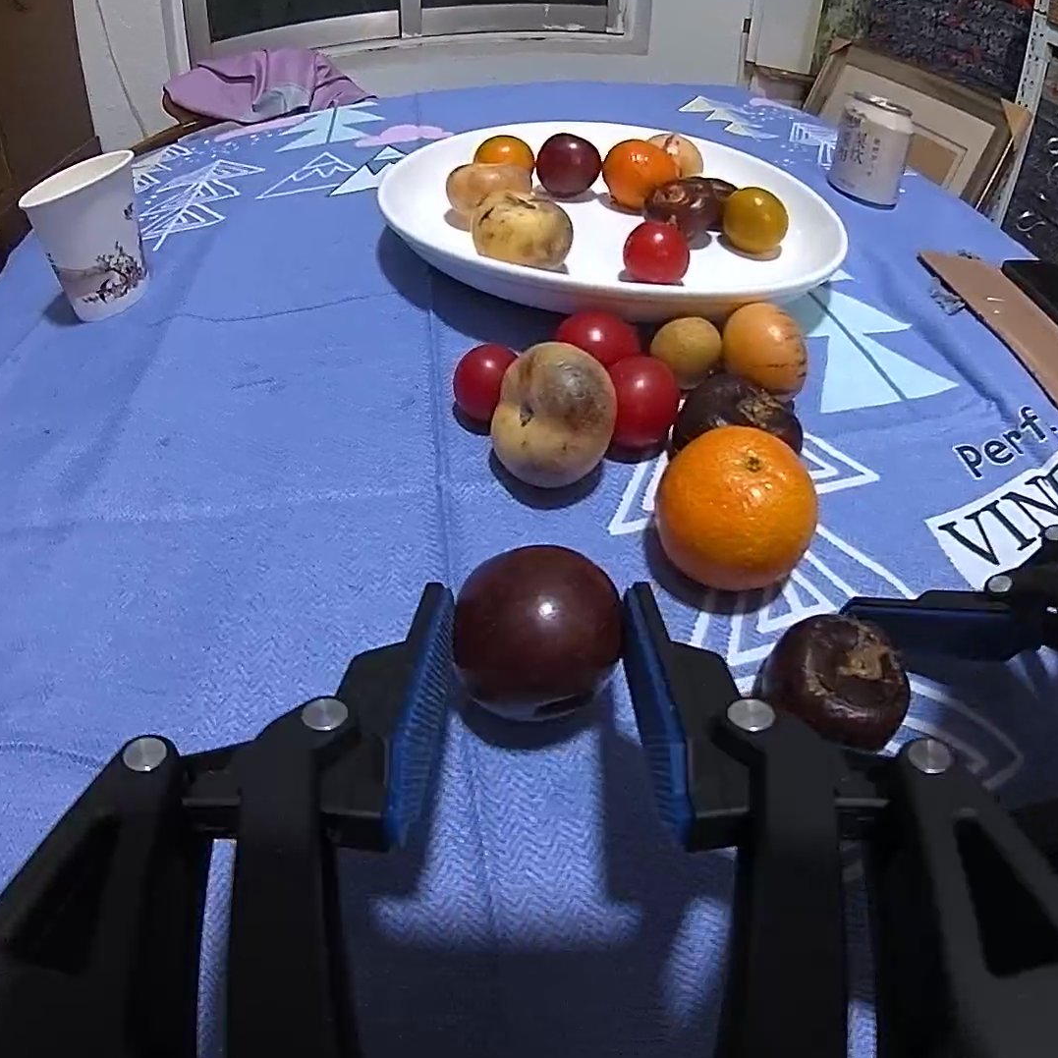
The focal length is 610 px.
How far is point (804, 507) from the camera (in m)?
0.15
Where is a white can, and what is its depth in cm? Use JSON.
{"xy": [874, 131], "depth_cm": 37.7}
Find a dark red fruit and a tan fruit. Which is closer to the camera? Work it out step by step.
Dark red fruit: at (535, 628), depth ~ 11.5 cm
Tan fruit: at (552, 423), depth ~ 17.7 cm
Comparison: 11.5 < 17.7
Closer: dark red fruit
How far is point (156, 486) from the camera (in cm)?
19.0
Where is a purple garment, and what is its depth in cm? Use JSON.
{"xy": [268, 83], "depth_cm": 90.2}
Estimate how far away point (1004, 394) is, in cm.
22.7
